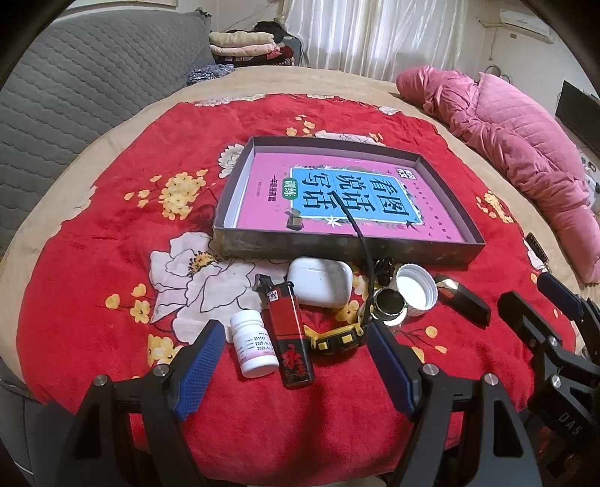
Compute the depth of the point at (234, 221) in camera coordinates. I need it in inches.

Approx. 9.4 inches.

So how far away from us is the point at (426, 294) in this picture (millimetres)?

Approx. 202 millimetres.

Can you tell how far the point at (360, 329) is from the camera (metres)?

Approx. 0.150 metres.

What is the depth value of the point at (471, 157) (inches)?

Approx. 20.3 inches.

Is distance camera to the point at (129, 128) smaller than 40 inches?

Yes.

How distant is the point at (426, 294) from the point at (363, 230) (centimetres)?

Approx. 9.7 centimetres.

